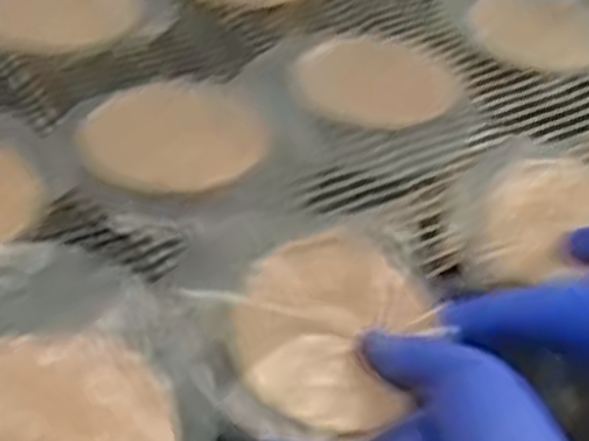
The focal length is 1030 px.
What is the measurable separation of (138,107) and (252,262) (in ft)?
0.410

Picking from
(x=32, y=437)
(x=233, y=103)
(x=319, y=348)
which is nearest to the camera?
(x=32, y=437)

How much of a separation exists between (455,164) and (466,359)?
5.56 inches

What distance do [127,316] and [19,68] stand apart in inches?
8.14

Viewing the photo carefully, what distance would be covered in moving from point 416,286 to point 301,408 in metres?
0.079

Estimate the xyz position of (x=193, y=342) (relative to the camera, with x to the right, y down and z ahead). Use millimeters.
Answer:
(-38, 46, 392)

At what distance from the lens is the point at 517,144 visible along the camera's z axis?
493mm

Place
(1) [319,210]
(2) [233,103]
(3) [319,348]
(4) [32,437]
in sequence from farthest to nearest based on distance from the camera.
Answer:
(2) [233,103] > (1) [319,210] > (3) [319,348] > (4) [32,437]

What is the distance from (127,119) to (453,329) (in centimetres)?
18.7

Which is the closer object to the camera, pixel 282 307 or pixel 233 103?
pixel 282 307

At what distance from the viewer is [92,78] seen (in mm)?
545

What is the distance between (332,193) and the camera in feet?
1.537

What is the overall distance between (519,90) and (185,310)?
25.9cm

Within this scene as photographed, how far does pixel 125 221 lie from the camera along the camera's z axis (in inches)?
17.61

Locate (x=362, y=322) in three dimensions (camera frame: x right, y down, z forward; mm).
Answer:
(28, 42, 422)

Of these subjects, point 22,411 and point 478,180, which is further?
point 478,180

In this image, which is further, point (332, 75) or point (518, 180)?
point (332, 75)

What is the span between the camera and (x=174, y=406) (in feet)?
1.255

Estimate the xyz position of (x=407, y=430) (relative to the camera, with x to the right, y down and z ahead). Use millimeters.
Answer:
(44, 81, 398)

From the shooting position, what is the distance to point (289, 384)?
400 mm

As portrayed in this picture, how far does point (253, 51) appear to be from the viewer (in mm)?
570

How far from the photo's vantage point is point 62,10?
586mm

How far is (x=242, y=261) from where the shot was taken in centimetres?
42.4
